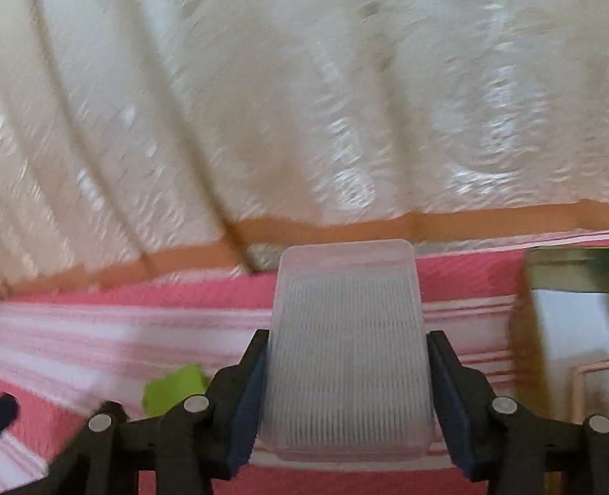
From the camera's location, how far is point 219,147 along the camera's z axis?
26.6 centimetres

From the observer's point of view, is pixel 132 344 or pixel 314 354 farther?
pixel 132 344

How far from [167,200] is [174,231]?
0.103 feet

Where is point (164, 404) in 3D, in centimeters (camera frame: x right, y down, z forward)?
(-7.9, 8.4, 16.2)

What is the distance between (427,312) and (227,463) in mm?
183

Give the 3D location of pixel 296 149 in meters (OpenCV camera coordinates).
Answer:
(-0.007, -0.070, 0.237)

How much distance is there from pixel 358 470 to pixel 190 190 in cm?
22.5

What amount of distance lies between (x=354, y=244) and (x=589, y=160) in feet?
0.812

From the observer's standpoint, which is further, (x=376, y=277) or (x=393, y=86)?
(x=393, y=86)

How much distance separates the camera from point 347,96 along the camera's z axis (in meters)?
0.201

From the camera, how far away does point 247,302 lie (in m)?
0.269

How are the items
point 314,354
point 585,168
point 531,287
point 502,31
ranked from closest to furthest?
1. point 314,354
2. point 531,287
3. point 502,31
4. point 585,168

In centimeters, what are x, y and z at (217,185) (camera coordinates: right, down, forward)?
(-7.6, -5.3, 28.7)

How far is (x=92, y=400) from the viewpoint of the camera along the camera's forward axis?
0.207 metres

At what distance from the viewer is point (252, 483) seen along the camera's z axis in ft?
0.473

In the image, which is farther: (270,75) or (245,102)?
(245,102)

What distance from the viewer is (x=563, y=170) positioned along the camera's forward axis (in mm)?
210

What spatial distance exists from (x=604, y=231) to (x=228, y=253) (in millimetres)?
354

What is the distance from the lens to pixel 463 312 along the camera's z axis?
0.208 meters

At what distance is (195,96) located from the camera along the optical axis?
0.248 meters

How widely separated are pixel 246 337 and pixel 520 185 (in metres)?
0.239

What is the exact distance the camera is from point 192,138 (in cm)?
26.7

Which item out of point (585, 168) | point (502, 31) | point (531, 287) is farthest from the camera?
point (585, 168)
